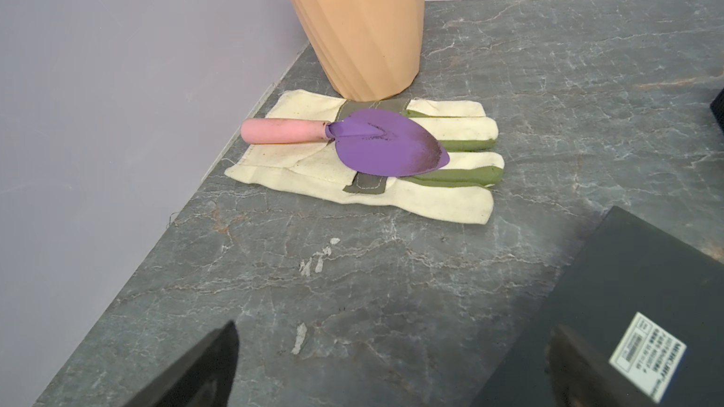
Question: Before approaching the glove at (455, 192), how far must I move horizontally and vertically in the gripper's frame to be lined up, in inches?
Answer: right by 2.3, down by 1.6

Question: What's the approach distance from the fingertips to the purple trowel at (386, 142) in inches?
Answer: 7.7

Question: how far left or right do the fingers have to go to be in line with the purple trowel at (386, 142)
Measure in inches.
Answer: right by 0.2

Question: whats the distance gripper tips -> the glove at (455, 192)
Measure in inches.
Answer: 6.7

